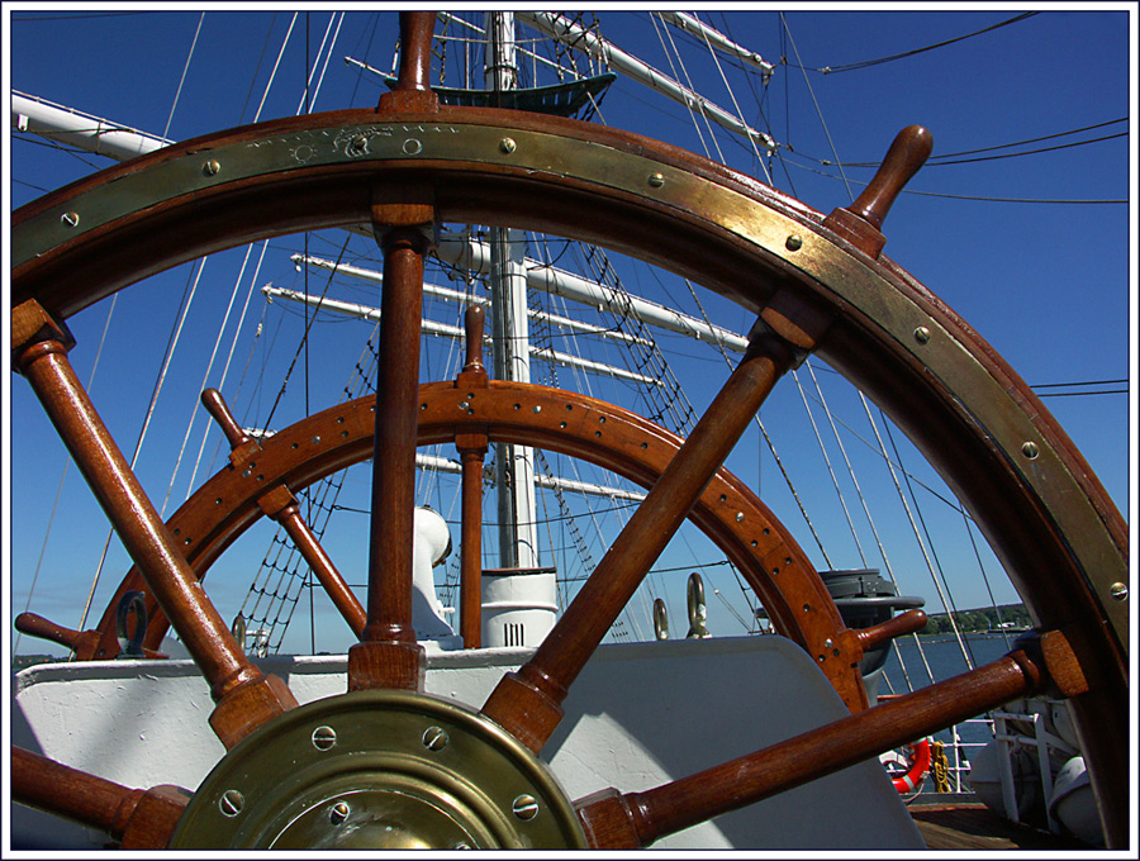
In this image, the depth of the wooden spoke shaft located at column 804, row 757 is roughly 96.6 centimeters.
The distance from the camera to the brass hub cap is 89.9 centimeters.
The brass rim of wheel located at column 674, row 238 appears at a camera distance of 106.4 centimeters.
The 3D distance between the spot at pixel column 393, row 407 and the wooden spoke shaft located at column 804, row 757 comes to 51.0 centimeters.
In this image, the depth of the ship's wheel located at column 521, row 712 is roughly 95.6 centimeters.
